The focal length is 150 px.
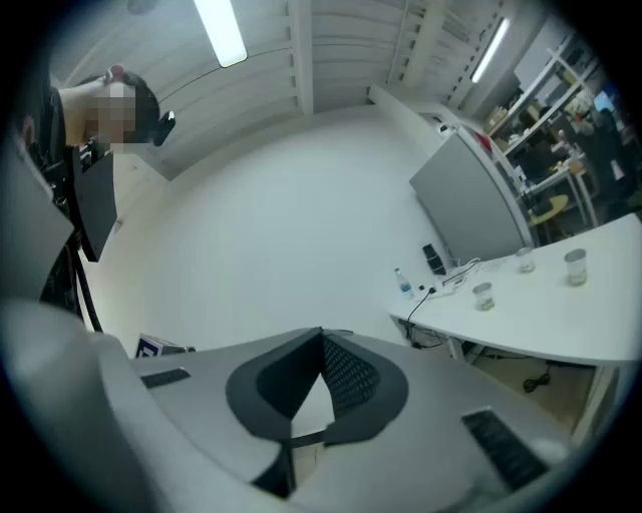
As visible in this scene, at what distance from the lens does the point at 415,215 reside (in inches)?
46.11

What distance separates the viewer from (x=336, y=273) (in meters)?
1.054

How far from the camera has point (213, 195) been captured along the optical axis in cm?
112.1

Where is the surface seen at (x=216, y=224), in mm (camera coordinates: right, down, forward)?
(-854, -234, 1058)

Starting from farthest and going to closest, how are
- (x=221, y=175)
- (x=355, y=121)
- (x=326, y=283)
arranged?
(x=355, y=121) → (x=221, y=175) → (x=326, y=283)

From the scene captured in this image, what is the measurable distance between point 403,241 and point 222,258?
1.444 metres

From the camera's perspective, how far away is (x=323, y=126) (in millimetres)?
1477

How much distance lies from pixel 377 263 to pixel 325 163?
1018 mm

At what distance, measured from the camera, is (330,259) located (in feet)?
3.540

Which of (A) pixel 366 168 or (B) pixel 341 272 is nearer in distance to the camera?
(B) pixel 341 272

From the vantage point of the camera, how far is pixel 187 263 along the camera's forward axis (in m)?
0.954

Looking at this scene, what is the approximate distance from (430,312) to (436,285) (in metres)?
0.449

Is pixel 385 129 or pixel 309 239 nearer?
pixel 309 239

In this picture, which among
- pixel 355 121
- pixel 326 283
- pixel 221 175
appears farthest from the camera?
pixel 355 121

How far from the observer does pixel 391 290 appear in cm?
105.9

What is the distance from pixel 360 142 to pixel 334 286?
5.149 feet

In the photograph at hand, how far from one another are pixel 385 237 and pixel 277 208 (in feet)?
2.949

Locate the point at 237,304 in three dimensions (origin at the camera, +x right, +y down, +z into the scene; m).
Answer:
(-0.582, 0.344, 0.925)

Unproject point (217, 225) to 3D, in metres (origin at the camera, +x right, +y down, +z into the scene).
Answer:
(-0.842, -0.225, 1.057)

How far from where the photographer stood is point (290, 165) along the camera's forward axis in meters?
1.259

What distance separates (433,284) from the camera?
3.472 feet

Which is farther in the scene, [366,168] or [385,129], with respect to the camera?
[385,129]

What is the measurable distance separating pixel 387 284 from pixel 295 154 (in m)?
1.430
